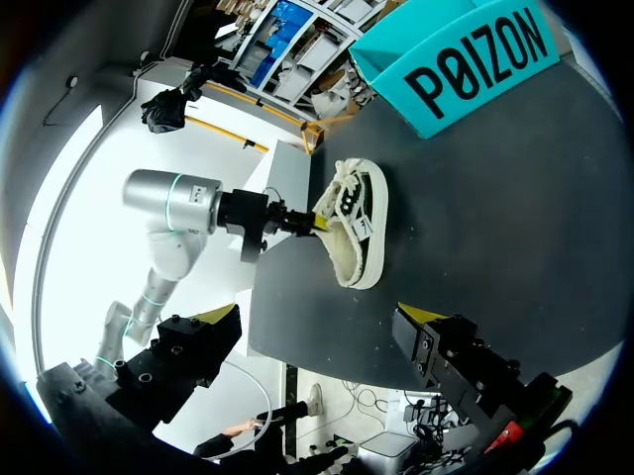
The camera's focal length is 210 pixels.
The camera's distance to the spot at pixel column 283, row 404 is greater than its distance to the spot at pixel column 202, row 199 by 43 inches.
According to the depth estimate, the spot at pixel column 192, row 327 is 3 inches from the camera.
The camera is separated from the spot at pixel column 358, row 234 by 13 inches.
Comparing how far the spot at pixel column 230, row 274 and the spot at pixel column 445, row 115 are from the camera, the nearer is the spot at pixel column 445, row 115.
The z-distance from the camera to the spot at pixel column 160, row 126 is 41 inches.
